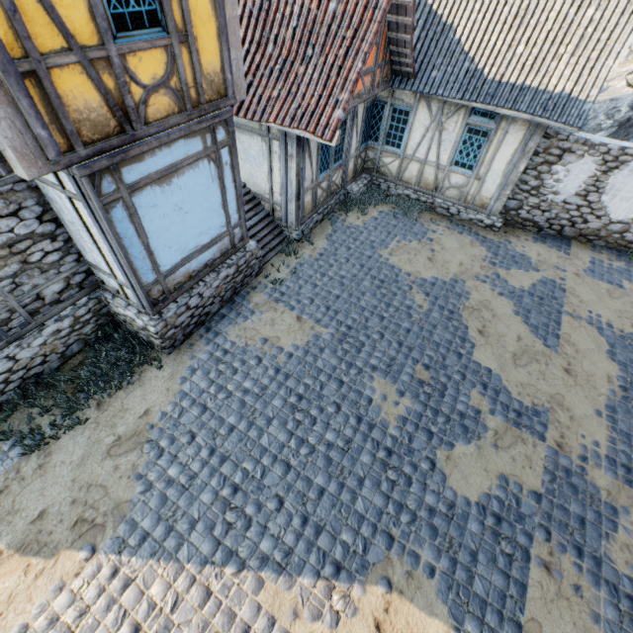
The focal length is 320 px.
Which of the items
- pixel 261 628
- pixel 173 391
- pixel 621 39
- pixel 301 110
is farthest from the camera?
pixel 621 39

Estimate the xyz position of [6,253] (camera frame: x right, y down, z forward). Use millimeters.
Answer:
(-5063, -1026, 5168)

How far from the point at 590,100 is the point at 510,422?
26.6 feet

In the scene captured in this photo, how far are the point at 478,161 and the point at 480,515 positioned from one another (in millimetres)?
9676

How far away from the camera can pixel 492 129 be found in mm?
9180

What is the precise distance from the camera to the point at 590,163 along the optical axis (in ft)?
29.9

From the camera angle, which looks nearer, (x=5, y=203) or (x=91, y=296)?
(x=5, y=203)

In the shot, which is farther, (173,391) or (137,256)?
(173,391)

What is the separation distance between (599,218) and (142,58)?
12.8 m

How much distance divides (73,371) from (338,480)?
5.64 m

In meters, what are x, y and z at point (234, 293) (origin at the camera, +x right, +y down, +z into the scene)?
(-2.09, -0.60, 8.12)

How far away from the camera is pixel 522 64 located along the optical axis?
824cm

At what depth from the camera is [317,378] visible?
6.84 metres

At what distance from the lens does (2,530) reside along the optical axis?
15.9ft

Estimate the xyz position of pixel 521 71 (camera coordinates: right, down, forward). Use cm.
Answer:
(538, -642, 830)

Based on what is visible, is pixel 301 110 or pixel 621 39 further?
pixel 621 39

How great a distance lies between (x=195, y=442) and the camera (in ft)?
19.2

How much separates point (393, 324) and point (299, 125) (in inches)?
199

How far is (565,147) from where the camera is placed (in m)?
9.00

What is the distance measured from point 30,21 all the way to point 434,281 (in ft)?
28.9

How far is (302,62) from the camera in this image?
695cm

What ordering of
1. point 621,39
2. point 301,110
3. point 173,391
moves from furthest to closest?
point 621,39
point 301,110
point 173,391

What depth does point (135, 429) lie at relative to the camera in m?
5.92
